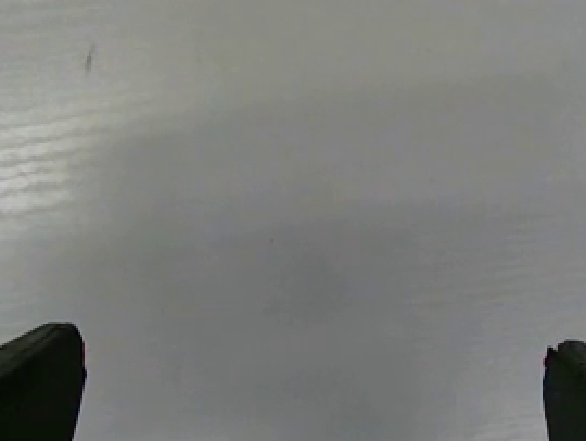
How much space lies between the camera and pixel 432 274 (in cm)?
31.8

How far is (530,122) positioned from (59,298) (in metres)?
0.184

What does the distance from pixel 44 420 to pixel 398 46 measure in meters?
0.215

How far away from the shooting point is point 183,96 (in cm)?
29.8

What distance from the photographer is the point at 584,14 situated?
0.326 metres

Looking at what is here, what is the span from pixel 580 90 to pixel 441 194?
7.0cm

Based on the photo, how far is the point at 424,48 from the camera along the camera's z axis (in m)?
0.314

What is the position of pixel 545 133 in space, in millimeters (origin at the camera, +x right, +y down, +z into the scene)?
(98, -33, 325)

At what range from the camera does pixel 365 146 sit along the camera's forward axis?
1.021 ft

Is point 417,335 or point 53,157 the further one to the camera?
point 417,335

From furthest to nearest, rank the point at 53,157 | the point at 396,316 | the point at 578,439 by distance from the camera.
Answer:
1. the point at 396,316
2. the point at 53,157
3. the point at 578,439

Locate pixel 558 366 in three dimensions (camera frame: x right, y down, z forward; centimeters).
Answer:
(4.3, 2.4, 13.5)

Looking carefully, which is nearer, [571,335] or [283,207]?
[283,207]

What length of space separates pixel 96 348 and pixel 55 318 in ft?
0.057

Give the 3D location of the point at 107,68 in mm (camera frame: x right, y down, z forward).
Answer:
(-62, -51, 293)

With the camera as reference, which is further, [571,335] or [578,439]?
[571,335]

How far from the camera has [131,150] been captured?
0.969ft

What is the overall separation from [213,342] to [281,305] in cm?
2.7

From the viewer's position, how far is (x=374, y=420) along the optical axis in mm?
316

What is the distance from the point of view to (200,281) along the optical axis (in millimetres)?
302

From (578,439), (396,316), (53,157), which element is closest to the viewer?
(578,439)

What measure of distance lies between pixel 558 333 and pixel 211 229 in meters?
0.142

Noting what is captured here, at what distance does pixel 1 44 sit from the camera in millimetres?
286
